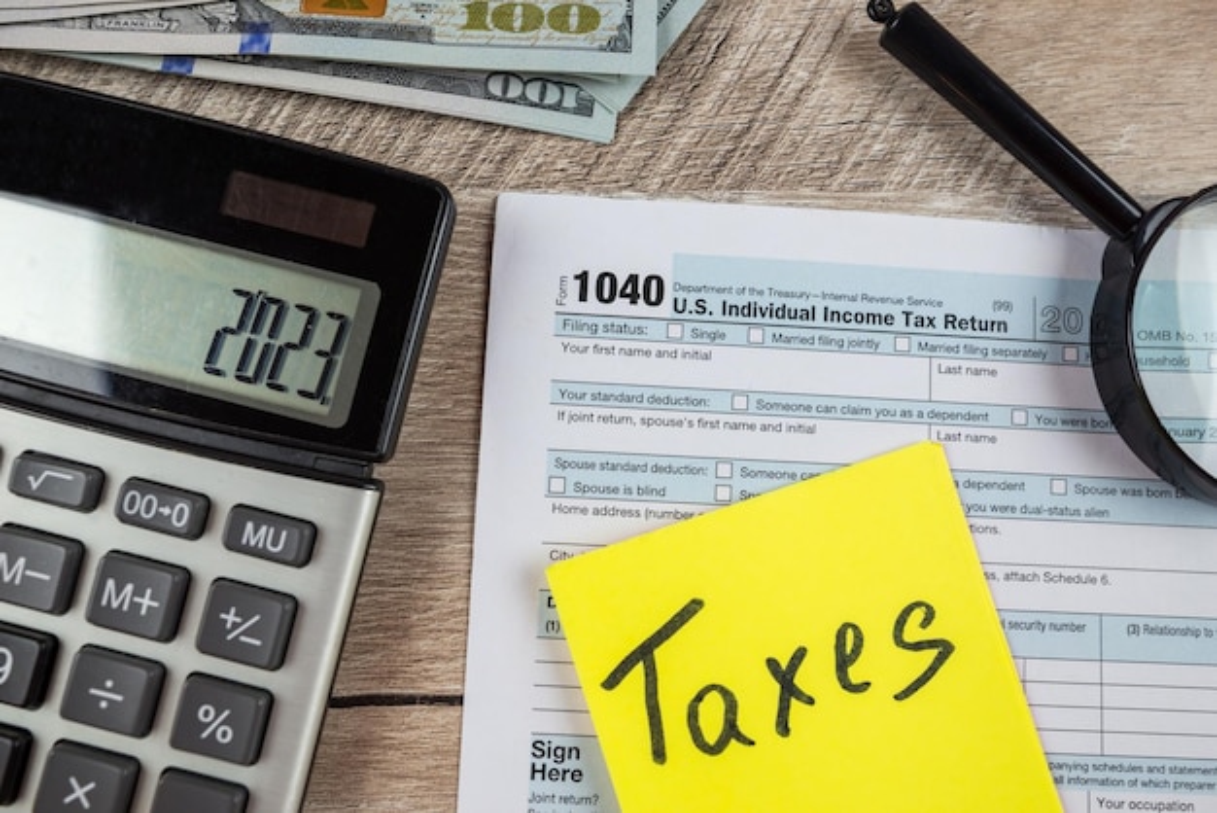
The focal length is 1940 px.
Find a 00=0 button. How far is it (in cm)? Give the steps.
Position in the image: (162, 508)
Opposite edges: (119, 498), (207, 520)
Span in the image = √((207 − 119)² + (520 − 498)²) = 91 px
Actual span ≈ 1.6 cm
Depth = focal length × actual span / span in the image = 1940 × 1.6 / 91 = 34.1 cm
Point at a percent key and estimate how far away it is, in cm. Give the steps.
Position in the image: (222, 720)
Opposite edges: (177, 712), (265, 726)
Span in the image = √((265 − 177)² + (726 − 712)²) = 89 px
Actual span ≈ 1.6 cm
Depth = focal length × actual span / span in the image = 1940 × 1.6 / 89 = 34.9 cm
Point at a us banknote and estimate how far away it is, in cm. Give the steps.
Position in the image: (411, 90)
Opposite edges: (76, 55), (613, 113)
Span in the image = √((613 − 76)² + (113 − 55)²) = 540 px
Actual span ≈ 10.7 cm
Depth = focal length × actual span / span in the image = 1940 × 10.7 / 540 = 38.4 cm
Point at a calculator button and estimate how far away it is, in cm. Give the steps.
Position in the image: (113, 691)
Opposite edges: (69, 683), (158, 699)
Span in the image = √((158 − 69)² + (699 − 683)²) = 90 px
Actual span ≈ 1.6 cm
Depth = focal length × actual span / span in the image = 1940 × 1.6 / 90 = 34.5 cm
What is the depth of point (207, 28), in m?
0.384
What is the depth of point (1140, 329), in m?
0.376
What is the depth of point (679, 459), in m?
0.383
